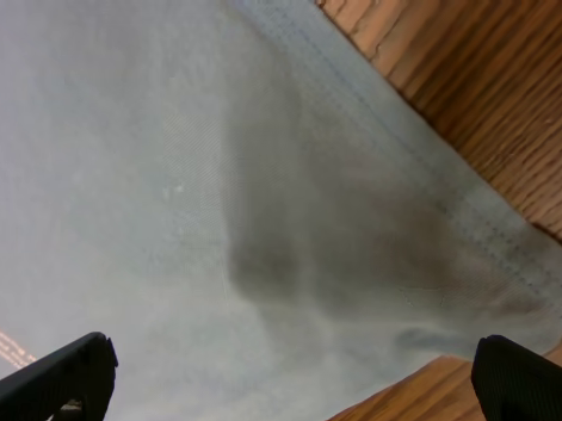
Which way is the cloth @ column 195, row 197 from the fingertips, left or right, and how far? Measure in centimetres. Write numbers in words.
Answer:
four centimetres left
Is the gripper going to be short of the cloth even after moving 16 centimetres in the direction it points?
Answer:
nope
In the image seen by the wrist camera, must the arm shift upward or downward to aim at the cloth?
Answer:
up
